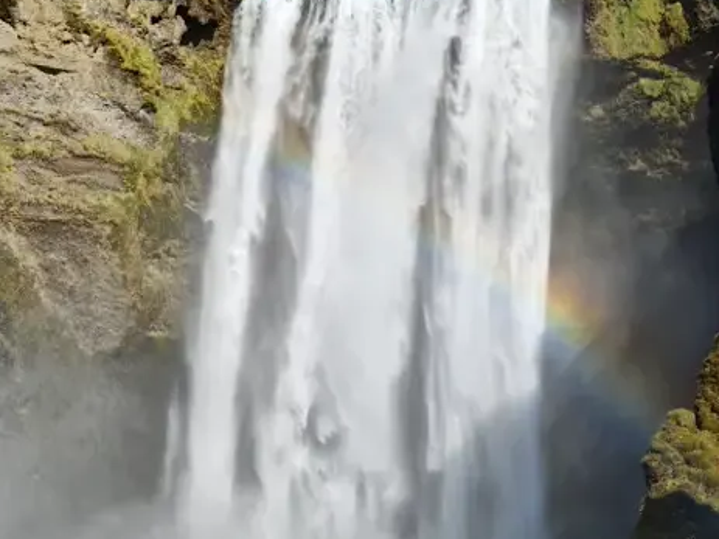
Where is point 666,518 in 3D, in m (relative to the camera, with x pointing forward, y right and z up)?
(28.68, 6.69, -5.40)

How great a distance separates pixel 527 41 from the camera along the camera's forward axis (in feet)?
150

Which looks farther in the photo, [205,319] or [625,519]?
[205,319]

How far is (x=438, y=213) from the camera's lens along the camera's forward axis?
45.7 meters

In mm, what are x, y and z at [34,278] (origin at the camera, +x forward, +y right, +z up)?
(43141, -10862, -314)

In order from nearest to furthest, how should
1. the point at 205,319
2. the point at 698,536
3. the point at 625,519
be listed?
the point at 698,536
the point at 625,519
the point at 205,319

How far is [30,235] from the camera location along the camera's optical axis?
4354 cm

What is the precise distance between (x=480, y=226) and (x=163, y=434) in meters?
13.6

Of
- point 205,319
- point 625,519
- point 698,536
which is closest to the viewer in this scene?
point 698,536

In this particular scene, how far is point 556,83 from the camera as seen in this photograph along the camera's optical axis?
45002 millimetres

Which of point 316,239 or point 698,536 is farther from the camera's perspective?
point 316,239

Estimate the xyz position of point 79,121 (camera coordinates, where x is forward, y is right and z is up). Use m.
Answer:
(45.34, -9.87, 5.20)

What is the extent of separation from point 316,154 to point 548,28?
31.9ft

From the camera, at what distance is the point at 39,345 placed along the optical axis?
4303cm

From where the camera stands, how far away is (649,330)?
42.1 meters

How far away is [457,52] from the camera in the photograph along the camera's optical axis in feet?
152

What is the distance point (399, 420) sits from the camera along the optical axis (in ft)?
146

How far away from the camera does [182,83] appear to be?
48.7 meters

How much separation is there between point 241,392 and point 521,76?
14976 millimetres

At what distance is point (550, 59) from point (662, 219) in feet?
23.8

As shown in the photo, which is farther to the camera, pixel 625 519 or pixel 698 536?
pixel 625 519

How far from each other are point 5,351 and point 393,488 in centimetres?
1365

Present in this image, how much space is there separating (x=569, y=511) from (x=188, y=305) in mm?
15357
